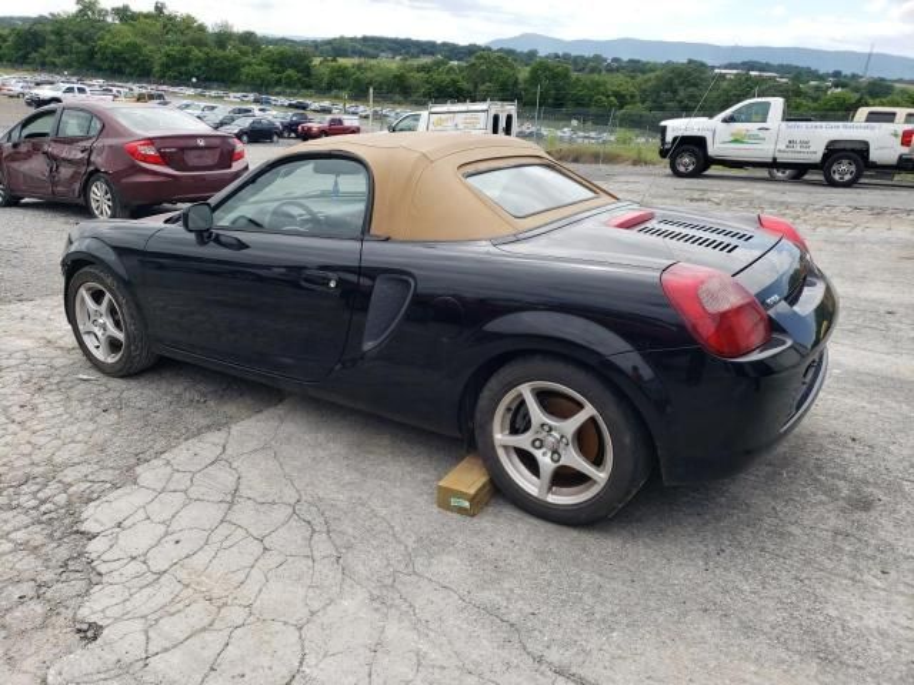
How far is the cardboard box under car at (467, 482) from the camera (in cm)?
307.8
